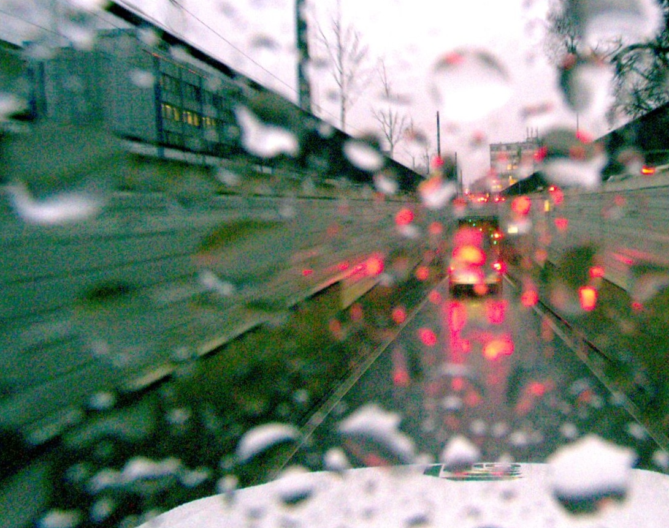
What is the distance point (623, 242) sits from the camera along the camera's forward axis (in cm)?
992

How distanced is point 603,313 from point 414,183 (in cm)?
1312

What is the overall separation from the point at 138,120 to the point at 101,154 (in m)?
0.79

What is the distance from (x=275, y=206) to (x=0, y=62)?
11.3 ft

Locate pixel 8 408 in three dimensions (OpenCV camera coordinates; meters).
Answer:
(-1.42, 0.64, 3.13)

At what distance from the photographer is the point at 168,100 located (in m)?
5.10

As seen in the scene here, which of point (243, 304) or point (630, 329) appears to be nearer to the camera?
point (243, 304)

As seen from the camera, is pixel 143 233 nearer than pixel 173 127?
Yes

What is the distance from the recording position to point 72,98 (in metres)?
3.97

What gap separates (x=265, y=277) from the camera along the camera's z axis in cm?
635

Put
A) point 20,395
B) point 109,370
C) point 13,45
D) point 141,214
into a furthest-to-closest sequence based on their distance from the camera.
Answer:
point 141,214 > point 109,370 > point 13,45 > point 20,395

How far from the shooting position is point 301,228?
7.61 meters

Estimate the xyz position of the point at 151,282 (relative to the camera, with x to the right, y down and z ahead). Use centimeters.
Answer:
(-115, 11, 432)

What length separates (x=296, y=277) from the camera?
7.39m

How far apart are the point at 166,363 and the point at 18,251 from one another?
149 centimetres

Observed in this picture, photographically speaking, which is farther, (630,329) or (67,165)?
(630,329)

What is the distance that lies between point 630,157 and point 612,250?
185 centimetres

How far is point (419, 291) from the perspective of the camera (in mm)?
17627

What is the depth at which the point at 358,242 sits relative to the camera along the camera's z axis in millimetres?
11099

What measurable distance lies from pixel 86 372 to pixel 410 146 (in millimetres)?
34630

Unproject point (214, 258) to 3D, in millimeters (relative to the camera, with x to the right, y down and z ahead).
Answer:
(-919, -57, 5248)

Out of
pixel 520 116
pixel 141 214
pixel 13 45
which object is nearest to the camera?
pixel 13 45

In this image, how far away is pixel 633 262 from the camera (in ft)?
30.2
